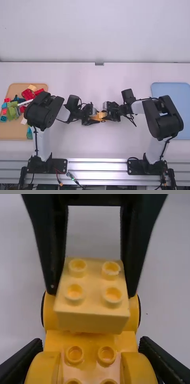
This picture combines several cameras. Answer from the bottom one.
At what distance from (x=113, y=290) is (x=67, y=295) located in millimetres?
22

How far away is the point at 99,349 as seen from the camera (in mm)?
80

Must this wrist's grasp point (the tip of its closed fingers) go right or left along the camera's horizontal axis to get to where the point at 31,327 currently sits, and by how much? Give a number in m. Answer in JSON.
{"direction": "left", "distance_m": 0.043}

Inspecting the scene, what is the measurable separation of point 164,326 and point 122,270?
0.204ft

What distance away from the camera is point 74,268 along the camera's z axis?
0.080 m

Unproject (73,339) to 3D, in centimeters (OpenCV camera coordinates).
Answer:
(-1.3, 2.9, 8.7)

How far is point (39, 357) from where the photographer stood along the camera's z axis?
72 millimetres

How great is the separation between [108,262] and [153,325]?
6.5 cm

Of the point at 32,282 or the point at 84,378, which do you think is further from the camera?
the point at 32,282

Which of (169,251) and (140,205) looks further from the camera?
(169,251)

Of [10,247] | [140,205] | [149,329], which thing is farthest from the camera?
[10,247]

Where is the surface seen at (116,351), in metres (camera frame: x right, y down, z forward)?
(0.012, 0.034, 0.085)

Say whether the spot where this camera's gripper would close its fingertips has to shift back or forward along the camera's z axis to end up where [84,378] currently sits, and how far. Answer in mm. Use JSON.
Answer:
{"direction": "back", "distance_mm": 18}

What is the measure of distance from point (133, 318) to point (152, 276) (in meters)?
0.071

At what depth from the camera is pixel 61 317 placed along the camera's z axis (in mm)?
69

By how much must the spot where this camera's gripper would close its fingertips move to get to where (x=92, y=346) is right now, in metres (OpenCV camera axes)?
(0.001, -0.004, -0.009)

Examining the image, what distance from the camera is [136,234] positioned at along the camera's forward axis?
7.2 centimetres

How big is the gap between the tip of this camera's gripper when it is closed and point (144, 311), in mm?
54

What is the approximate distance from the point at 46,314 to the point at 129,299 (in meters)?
0.050

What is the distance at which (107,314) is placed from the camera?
0.223ft

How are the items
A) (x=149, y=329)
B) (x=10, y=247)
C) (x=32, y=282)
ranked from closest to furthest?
(x=149, y=329), (x=32, y=282), (x=10, y=247)

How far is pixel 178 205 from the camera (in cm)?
25.6

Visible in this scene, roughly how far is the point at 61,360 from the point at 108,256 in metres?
0.115

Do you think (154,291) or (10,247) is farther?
(10,247)

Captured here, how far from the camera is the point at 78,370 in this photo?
7.8cm

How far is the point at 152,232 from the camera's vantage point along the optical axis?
19.9 centimetres

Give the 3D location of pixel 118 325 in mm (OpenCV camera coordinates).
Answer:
(11, 17, 73)
